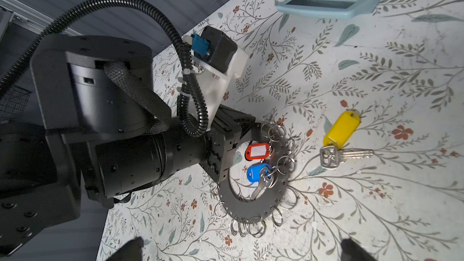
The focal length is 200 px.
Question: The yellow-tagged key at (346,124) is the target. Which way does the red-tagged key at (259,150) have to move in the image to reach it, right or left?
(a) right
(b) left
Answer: a

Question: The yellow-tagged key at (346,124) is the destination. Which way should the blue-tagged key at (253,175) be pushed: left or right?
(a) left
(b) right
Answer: b

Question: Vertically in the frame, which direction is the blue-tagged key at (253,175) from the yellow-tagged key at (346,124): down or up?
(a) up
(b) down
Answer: b

